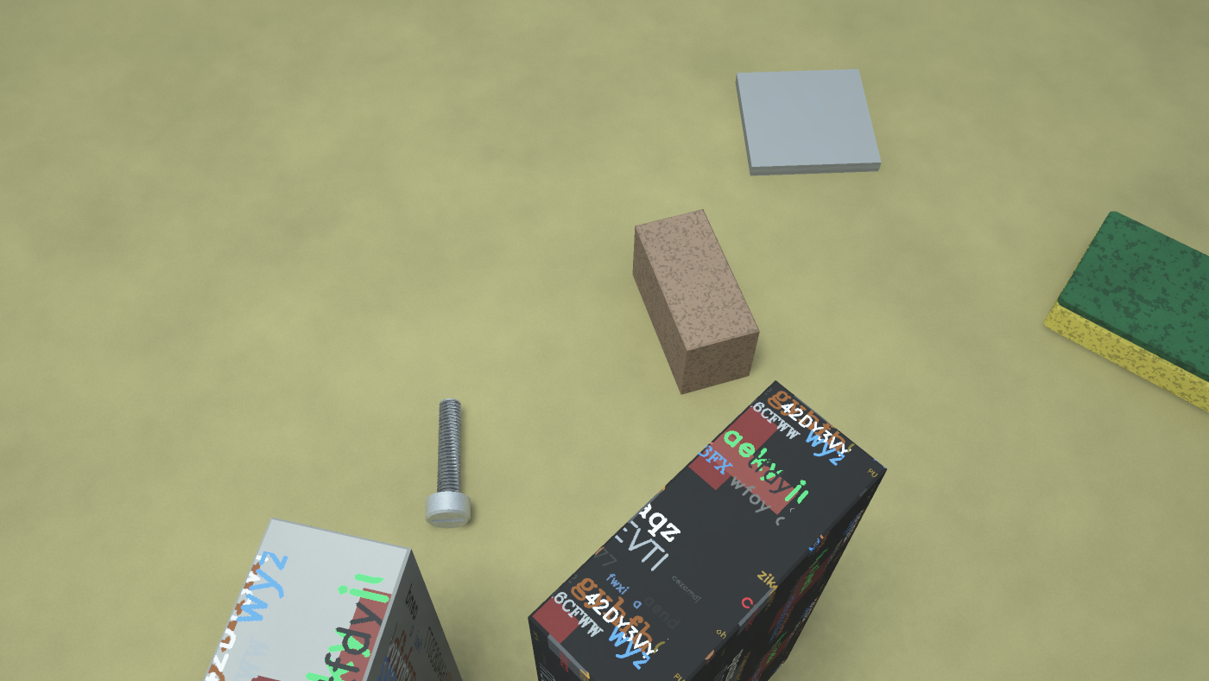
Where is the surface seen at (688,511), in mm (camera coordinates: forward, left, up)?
(279, -22, -44)

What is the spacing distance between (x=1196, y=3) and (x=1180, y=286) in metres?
0.24

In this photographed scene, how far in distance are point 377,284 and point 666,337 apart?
14.6cm

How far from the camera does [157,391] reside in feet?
1.65

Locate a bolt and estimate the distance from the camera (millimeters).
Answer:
[448,493], 456 millimeters

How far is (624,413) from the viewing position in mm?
498

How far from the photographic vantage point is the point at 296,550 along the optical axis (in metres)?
0.28

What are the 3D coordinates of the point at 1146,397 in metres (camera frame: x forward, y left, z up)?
(0.504, -0.250, -0.027)

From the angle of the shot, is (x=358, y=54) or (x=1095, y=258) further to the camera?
(x=358, y=54)

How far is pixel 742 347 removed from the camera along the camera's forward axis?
1.582 feet

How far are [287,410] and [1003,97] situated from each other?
1.363 ft

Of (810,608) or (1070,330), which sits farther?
(1070,330)

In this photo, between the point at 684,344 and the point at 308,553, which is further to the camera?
the point at 684,344

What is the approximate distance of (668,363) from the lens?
0.51 metres

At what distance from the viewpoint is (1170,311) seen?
0.50 metres

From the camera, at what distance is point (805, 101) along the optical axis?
0.59m

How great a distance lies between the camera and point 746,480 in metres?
0.28

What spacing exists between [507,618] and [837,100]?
1.078 ft
